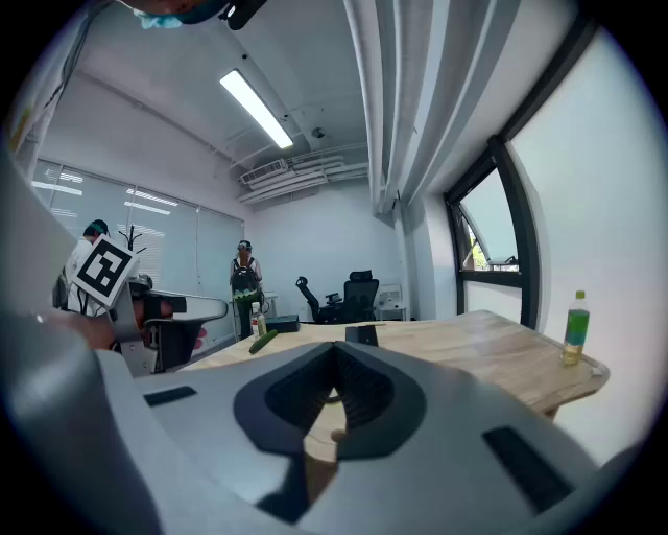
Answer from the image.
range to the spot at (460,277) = 4.4 feet
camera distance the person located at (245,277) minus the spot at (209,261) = -1.6 feet
